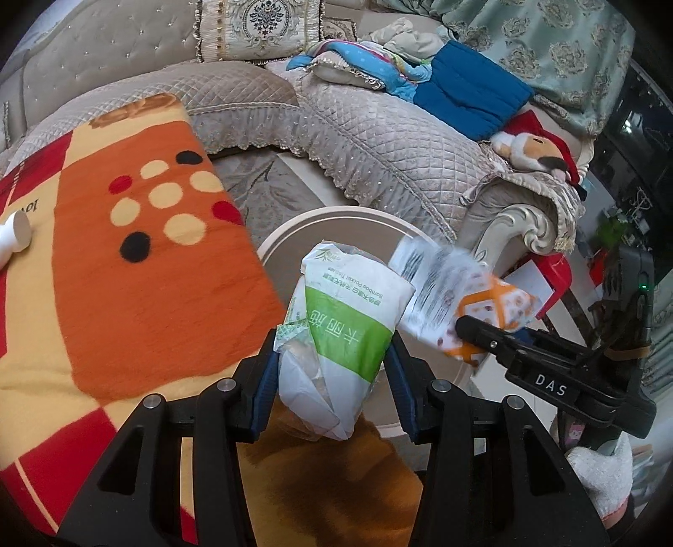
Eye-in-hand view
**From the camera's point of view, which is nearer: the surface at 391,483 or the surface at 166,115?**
The surface at 391,483

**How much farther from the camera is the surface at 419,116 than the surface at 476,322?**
20.8 inches

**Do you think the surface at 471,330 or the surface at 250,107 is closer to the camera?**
The surface at 471,330

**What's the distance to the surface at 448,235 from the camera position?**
23.6 inches

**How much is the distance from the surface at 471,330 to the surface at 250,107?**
41.3 inches

